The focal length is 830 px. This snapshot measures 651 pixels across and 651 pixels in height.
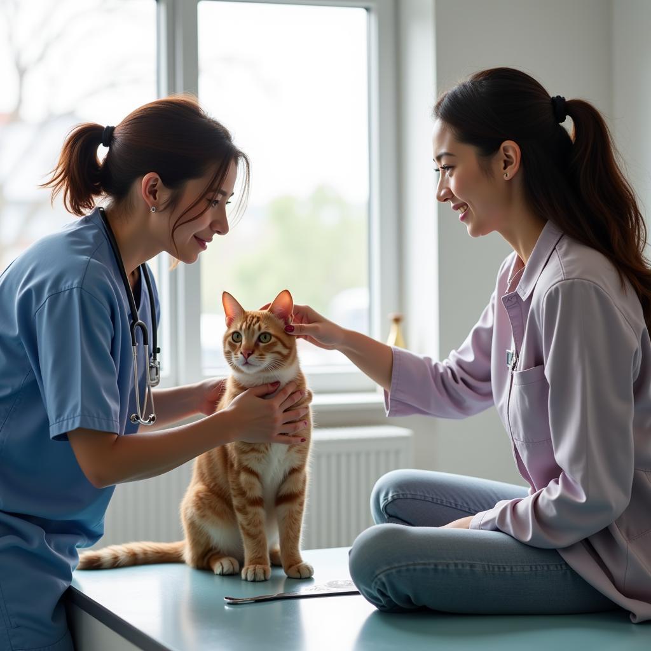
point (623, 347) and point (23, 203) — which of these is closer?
point (623, 347)

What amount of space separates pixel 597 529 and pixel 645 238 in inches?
24.5

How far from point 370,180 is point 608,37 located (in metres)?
1.12

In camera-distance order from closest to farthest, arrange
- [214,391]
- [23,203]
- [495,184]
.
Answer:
[495,184], [214,391], [23,203]

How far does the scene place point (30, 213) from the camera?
3.08 meters

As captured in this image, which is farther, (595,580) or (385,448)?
(385,448)

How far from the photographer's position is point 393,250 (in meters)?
3.50

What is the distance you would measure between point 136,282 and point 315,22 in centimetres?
202

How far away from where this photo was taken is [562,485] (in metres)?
1.45

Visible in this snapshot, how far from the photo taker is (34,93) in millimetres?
3088

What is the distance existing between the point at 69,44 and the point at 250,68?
702 mm

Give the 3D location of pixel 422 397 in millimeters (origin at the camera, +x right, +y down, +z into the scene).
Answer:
(241, 180, 2076)

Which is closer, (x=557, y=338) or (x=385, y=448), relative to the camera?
(x=557, y=338)

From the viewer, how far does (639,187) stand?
316 centimetres

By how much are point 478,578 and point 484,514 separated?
15 centimetres

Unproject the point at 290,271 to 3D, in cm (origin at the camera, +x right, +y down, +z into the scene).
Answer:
(-15, -22, 344)

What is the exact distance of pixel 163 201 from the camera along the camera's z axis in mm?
1640

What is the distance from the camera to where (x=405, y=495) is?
1.87 metres

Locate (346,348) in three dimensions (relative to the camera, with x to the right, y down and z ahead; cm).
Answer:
(5, 6, 205)

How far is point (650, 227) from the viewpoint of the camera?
3117 mm

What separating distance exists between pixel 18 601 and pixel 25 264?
2.02 ft

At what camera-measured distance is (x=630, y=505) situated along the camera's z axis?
150 centimetres

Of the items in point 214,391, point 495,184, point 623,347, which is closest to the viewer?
point 623,347
